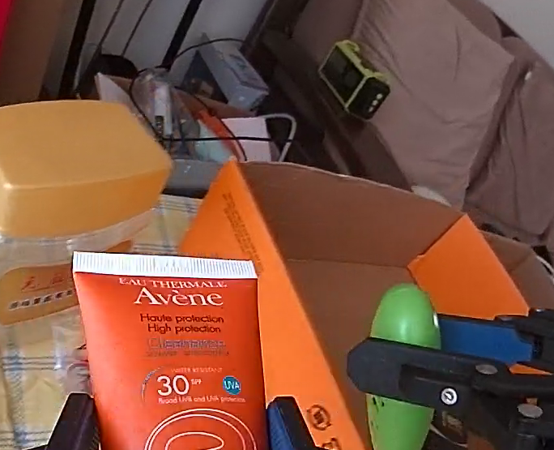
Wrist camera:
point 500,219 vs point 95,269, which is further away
Point 500,219.
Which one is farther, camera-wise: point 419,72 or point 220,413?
Point 419,72.
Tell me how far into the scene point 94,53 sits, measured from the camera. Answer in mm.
973 mm.
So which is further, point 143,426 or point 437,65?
Point 437,65.
